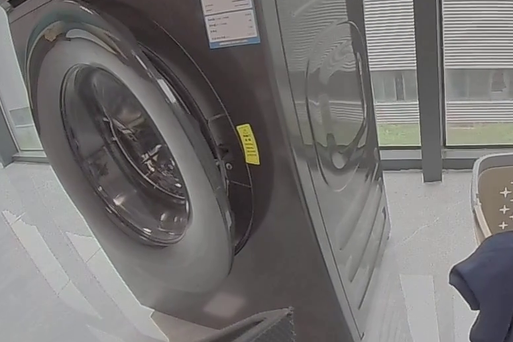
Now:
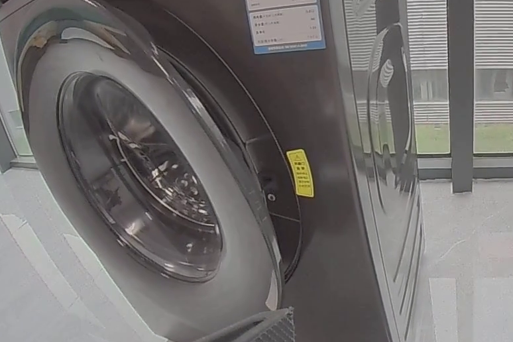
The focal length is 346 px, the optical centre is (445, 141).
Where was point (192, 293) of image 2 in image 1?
[172, 259]
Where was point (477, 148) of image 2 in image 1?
[455, 141]
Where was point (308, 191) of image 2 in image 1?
[255, 159]
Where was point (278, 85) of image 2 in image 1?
[228, 73]
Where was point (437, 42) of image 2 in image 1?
[407, 39]
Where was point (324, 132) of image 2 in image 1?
[264, 109]
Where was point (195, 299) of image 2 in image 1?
[171, 260]
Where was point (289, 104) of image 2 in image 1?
[237, 87]
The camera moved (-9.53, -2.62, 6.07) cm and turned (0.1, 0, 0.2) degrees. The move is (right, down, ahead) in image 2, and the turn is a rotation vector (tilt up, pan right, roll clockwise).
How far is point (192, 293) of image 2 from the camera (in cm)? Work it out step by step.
In image 1: (172, 259)
Lens distortion: too large to triangulate
Depth: about 38.5 cm
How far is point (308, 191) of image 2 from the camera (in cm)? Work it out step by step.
In image 1: (255, 159)
Lens distortion: too large to triangulate
Depth: about 33.2 cm
